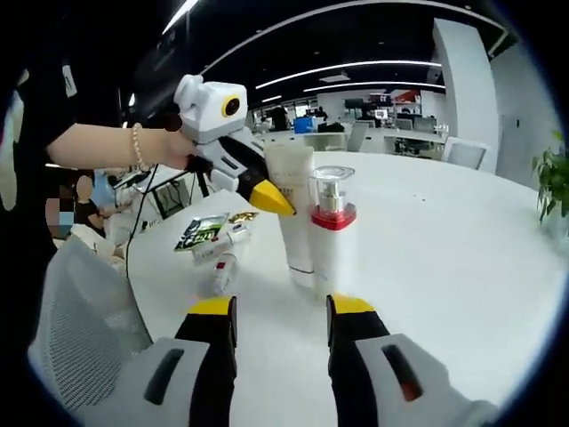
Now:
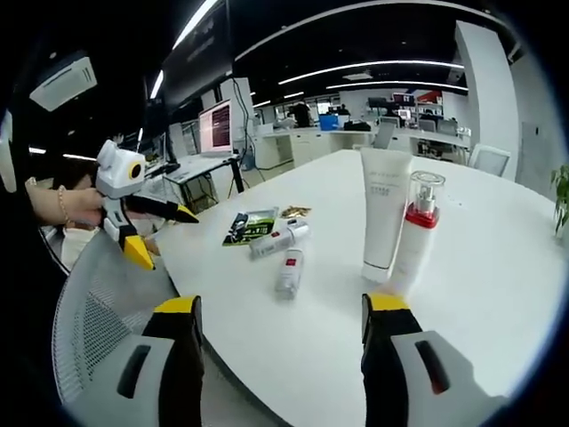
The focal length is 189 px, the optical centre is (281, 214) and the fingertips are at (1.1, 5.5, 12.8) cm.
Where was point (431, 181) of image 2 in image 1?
[334, 176]
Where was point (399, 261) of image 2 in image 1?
[317, 266]
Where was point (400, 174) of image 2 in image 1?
[302, 172]
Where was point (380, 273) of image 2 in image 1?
[307, 278]
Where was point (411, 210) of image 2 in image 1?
[316, 210]
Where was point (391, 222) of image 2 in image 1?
[302, 224]
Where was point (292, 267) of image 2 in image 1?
[221, 270]
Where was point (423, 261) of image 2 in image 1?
[341, 264]
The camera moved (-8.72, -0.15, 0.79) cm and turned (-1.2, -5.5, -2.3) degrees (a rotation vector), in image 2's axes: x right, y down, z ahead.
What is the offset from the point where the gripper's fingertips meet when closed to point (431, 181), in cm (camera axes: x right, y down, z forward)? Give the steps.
In image 1: (334, 176)
Lens distortion: too large to triangulate
Depth ≈ 14.0 cm
Right of the camera ≈ 14.7 cm
Down from the camera ≈ -3.2 cm
Offset = (right, down, depth) - fingertips = (14.7, -3.2, 14.0) - (1.1, 5.5, 12.8) = (13.6, -8.7, 1.2) cm
Would the fingertips close on that exact spot? no
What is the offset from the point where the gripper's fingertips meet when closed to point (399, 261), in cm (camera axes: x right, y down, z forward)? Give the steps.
In image 1: (317, 266)
Lens distortion: too large to triangulate
Depth ≈ 19.4 cm
Right of the camera ≈ 14.5 cm
Down from the camera ≈ 5.9 cm
Offset = (right, down, depth) - fingertips = (14.5, 5.9, 19.4) - (1.1, 5.5, 12.8) = (13.4, 0.4, 6.6) cm
Would the fingertips close on that exact spot? no
